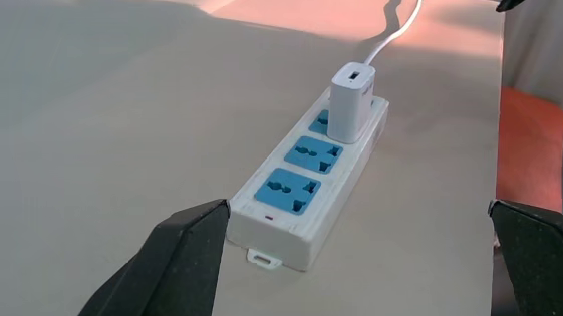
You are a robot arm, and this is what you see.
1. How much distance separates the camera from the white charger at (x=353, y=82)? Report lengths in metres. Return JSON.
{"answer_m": 0.279}
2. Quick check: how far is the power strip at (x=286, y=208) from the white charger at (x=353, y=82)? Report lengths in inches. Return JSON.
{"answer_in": 4.0}
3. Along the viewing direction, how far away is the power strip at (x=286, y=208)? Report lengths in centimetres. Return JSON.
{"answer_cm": 25.1}
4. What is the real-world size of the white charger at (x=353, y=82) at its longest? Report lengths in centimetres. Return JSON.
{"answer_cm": 5.9}
